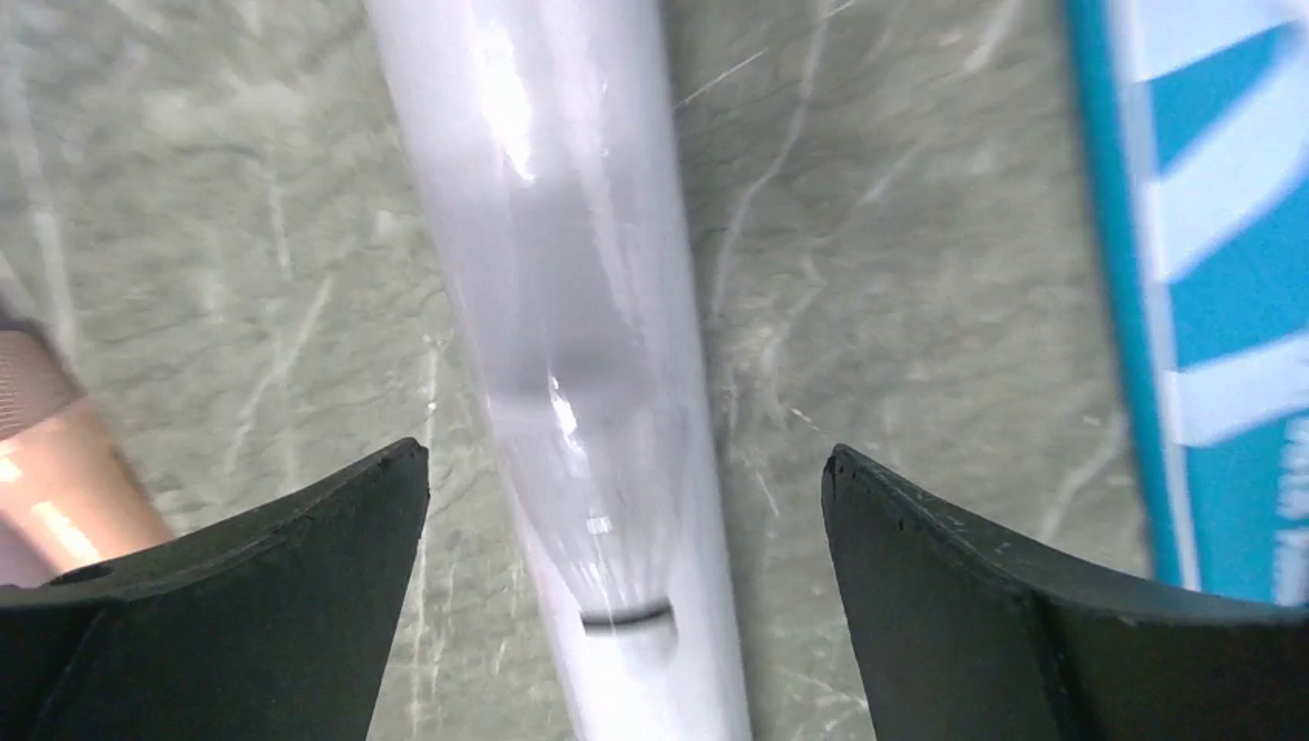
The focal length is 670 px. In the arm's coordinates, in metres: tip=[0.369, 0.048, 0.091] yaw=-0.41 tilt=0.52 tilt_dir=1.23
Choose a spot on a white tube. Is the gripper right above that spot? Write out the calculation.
White tube: pixel (525, 77)
Spot straight below the gripper: (644, 343)
Error right in the picture ~ -0.020 m
Error up in the picture ~ 0.077 m
Picture right, in the arm's axes = (cos(yaw), sin(yaw)) = (cos(-0.41), sin(-0.41)) = (0.917, -0.399)
Picture up, in the arm's axes = (-sin(yaw), cos(yaw)) = (0.399, 0.917)
Move = error right * picture right + error up * picture up = -0.020 * (0.917, -0.399) + 0.077 * (0.399, 0.917) = (0.012, 0.079) m
Target = tip + move = (0.369, 0.048) + (0.012, 0.079) = (0.381, 0.127) m
Length of the move = sqrt(0.012**2 + 0.079**2) = 0.080 m
Lined up (within 0.02 m)? 0.080 >= 0.02, so no
